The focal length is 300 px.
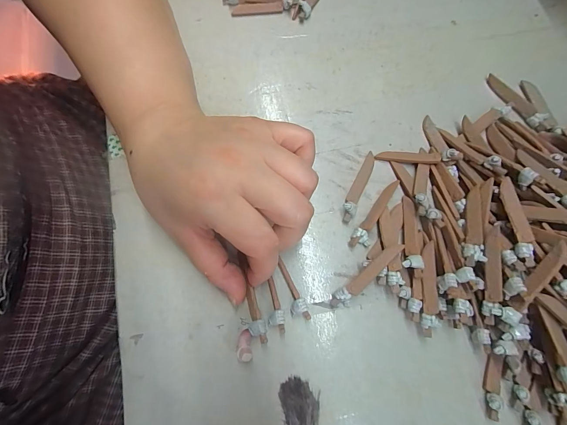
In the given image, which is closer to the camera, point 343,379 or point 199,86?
point 343,379

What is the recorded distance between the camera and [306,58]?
25.2cm

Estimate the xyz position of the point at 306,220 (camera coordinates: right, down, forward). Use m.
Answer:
(0.012, 0.004, 0.158)

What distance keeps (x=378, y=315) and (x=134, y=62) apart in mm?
224

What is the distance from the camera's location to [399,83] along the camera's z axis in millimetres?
243

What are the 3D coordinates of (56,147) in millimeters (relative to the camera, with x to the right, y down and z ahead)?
(-226, -65, 294)

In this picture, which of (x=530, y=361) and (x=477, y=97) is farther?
(x=477, y=97)

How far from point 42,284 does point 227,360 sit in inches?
7.24

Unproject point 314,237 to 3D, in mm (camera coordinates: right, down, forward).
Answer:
(22, 18, 210)

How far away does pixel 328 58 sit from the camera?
0.25 m

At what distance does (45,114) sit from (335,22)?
12.14 inches

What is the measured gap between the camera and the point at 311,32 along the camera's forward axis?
26.0 centimetres

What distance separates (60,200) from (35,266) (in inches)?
2.44

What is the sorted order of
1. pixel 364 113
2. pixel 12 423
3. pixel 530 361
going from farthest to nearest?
pixel 12 423 → pixel 364 113 → pixel 530 361

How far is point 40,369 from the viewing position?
10.21 inches

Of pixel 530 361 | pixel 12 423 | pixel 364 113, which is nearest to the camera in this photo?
pixel 530 361

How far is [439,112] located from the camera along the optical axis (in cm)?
23.8

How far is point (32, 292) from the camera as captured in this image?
246 mm

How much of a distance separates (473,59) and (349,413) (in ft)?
0.95

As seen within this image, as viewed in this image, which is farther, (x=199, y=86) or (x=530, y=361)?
(x=199, y=86)

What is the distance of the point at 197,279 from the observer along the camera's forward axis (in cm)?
20.1

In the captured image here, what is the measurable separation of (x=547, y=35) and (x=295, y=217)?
0.962ft

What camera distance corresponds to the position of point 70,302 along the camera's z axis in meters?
0.27
